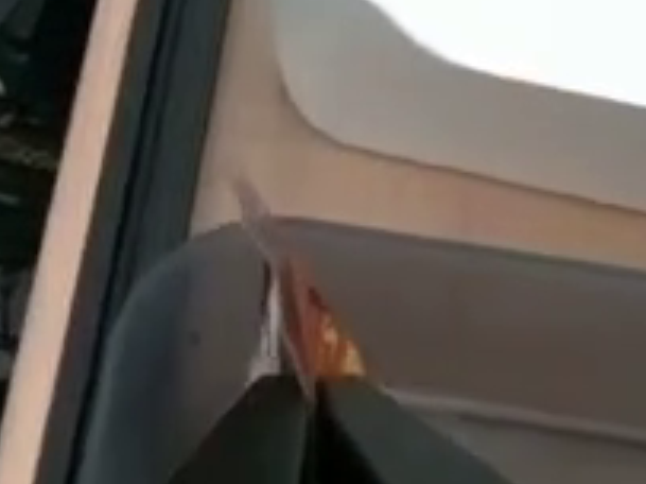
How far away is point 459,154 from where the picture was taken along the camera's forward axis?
23.1 cm

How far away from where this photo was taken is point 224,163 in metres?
0.241

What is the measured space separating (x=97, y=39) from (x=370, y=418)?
0.181 metres

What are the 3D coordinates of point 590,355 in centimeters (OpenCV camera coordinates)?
(4.7, 2.0, 19.1)

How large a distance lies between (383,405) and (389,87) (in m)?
0.118

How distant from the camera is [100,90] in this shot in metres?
0.233

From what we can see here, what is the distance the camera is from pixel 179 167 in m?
0.227

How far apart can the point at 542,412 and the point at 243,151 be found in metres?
0.088

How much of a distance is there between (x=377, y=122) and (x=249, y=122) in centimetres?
3.5

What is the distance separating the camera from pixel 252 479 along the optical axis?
7.9 cm

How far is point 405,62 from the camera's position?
192 mm

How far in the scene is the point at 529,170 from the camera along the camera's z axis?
0.231 meters

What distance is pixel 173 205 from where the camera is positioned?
22.5 cm

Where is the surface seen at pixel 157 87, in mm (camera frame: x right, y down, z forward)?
(-38, -35, 231)

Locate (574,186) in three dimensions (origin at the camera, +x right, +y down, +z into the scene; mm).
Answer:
(54, -12, 234)

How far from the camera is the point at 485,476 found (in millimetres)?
81
